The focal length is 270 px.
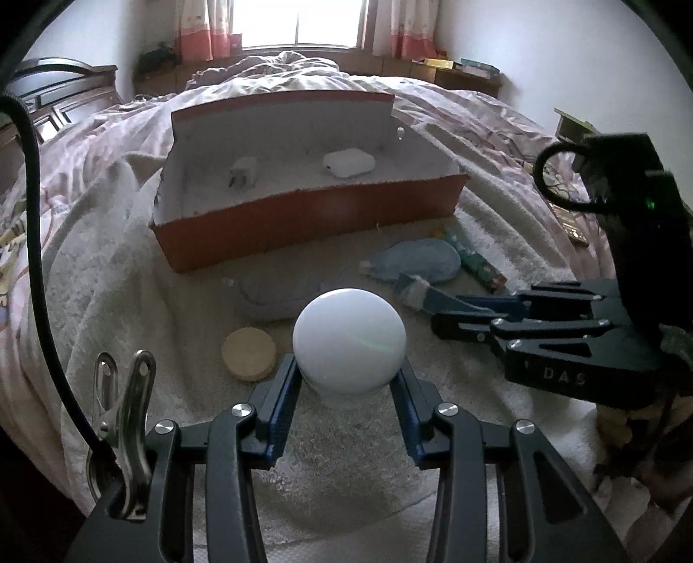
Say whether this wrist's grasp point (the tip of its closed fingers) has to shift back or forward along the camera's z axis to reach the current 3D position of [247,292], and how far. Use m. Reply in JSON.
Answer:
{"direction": "forward", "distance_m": 0.046}

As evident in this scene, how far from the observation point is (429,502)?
0.101m

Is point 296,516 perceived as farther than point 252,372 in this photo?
No

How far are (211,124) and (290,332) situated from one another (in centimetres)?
25.0

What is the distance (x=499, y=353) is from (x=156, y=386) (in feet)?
0.627

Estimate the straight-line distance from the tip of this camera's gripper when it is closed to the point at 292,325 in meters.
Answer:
0.050

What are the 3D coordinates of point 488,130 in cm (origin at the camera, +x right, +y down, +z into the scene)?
(35.9, -40.7, 51.2)

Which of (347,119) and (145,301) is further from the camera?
(347,119)

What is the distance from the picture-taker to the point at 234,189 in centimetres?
24.6

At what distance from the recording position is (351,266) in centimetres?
20.2

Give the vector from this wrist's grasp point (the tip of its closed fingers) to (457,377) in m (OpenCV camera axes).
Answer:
(0.070, 0.020, 0.021)

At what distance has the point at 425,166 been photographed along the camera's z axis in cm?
28.7

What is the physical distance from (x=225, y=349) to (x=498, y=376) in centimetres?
17.3

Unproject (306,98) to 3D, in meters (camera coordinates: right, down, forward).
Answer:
(-0.046, -0.225, 0.250)

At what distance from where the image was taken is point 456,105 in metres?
0.577

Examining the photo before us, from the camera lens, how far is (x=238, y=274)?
0.606 ft

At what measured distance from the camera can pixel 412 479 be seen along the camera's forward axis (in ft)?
0.369

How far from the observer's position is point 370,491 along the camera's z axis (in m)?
0.108

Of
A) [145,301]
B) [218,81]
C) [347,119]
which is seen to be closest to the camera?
[145,301]

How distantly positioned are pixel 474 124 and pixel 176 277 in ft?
2.283

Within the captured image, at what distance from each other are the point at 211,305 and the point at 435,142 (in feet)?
1.303

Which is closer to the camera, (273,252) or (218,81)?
(273,252)

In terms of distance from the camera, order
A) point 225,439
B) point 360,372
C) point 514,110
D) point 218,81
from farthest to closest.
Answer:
point 218,81, point 514,110, point 360,372, point 225,439

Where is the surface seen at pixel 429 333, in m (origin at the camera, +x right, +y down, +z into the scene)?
(0.055, 0.028, 0.172)

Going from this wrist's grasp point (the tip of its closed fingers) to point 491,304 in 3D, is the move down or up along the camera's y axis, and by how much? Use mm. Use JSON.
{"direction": "up", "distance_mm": 26}

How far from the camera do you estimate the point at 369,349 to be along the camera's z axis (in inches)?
3.47

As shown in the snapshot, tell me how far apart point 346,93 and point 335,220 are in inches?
7.63
